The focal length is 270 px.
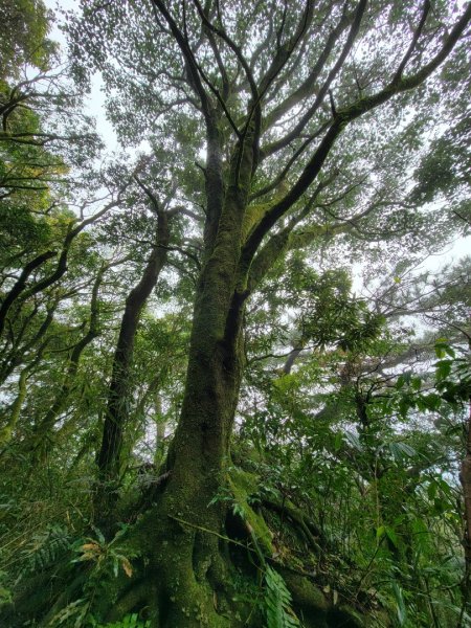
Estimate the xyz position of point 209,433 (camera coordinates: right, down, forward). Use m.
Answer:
(-0.20, 0.94, 2.09)

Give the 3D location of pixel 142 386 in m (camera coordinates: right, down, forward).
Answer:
(-1.12, 0.88, 3.23)

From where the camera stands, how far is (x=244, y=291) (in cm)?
222

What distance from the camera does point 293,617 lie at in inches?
53.8

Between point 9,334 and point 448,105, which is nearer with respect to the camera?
point 9,334

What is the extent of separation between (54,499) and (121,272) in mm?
4737

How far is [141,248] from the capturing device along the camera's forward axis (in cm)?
504

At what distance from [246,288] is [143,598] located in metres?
2.02

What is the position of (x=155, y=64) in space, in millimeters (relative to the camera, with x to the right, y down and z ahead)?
(-1580, -4926, 5250)

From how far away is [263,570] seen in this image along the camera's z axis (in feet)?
4.93

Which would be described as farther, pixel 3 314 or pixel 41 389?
pixel 41 389

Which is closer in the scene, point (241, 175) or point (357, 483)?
point (357, 483)

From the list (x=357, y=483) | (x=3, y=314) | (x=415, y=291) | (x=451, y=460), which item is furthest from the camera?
(x=415, y=291)

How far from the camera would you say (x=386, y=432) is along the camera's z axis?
6.69 feet

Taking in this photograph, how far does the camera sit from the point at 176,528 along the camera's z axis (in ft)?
5.52

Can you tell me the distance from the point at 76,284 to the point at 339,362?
520 centimetres

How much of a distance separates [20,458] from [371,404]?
313cm

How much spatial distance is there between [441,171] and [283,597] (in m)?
6.46

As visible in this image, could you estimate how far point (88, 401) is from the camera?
8.88 ft

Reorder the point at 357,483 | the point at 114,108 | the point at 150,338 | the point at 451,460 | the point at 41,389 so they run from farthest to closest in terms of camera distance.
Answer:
1. the point at 114,108
2. the point at 150,338
3. the point at 41,389
4. the point at 357,483
5. the point at 451,460

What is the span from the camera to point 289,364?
814 centimetres

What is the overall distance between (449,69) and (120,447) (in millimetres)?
8161

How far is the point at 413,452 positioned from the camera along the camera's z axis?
124cm
